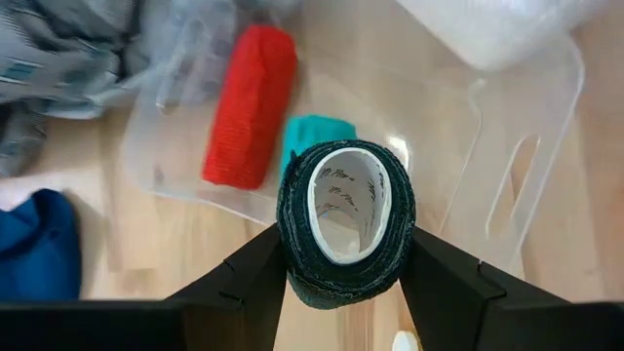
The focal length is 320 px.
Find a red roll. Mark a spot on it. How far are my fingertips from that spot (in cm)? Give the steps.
Where the fingertips would meet: at (344, 233), depth ≈ 11.0 cm
Red roll: at (263, 61), depth ≈ 19.7 cm
Ahead = object depth − fingertip depth = 19.7 − 11.0 = 8.7 cm
Right of the fingertips ≈ -4.2 cm
Down from the fingertips ≈ -9.2 cm
Distance = √(ahead² + right² + down²) = √(8.7² + (-4.2)² + (-9.2)²) = 13.3 cm
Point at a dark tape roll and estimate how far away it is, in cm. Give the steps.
Location: (332, 284)
Edges: (331, 142), (364, 299)
Apparent span = √((364 − 331)² + (299 − 142)²) = 160 px
Real span ≈ 4.5 cm
Depth = focal length × real span / apparent span = 320 × 4.5 / 160 = 9.0 cm
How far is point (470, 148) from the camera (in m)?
0.219
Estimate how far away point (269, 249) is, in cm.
8.2
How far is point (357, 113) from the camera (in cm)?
22.9
